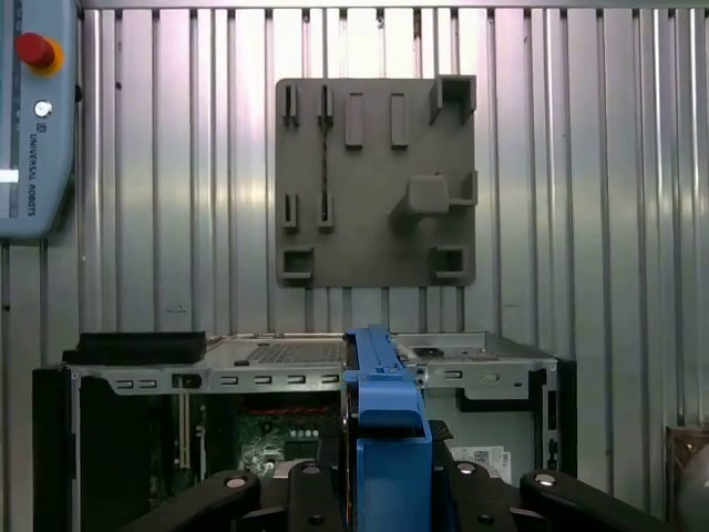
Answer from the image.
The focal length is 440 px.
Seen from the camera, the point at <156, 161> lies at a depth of 46.5 cm.
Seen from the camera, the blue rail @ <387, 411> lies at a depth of 12.4 cm.
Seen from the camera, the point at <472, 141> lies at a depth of 46.1 cm.
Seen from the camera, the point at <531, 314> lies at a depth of 46.8 cm.
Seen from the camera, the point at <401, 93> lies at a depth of 44.9 cm.
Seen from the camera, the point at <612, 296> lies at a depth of 47.0 cm.
